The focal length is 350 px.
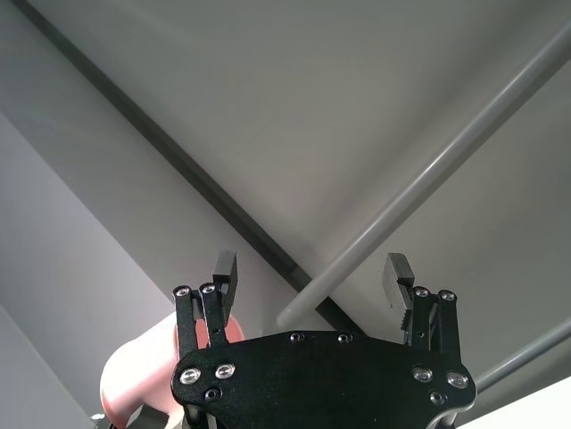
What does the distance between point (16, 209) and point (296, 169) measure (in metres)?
0.723

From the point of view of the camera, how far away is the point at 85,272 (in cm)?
82.7

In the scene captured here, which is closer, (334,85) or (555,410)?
(555,410)

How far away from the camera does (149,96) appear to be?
1096mm

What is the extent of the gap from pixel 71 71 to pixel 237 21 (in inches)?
24.78

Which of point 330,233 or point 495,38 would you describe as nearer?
point 495,38

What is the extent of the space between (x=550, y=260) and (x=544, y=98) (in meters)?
0.340

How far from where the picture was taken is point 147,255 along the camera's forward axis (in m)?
0.780

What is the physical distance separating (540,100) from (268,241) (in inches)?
29.44

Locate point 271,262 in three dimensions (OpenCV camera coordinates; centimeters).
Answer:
(-4.8, 13.2, 106.7)

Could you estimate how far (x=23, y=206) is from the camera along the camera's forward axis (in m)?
0.867

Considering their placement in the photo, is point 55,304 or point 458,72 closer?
point 458,72

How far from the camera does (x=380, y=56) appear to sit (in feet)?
2.637

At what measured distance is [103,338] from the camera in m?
0.861

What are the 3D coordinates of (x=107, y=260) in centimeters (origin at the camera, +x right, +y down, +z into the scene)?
(-40.4, 9.4, 78.4)

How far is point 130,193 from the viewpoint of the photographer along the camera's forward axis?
894mm

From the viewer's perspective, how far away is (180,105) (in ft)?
3.458

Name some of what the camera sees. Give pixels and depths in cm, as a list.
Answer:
- cup (135, 380): 21.0 cm
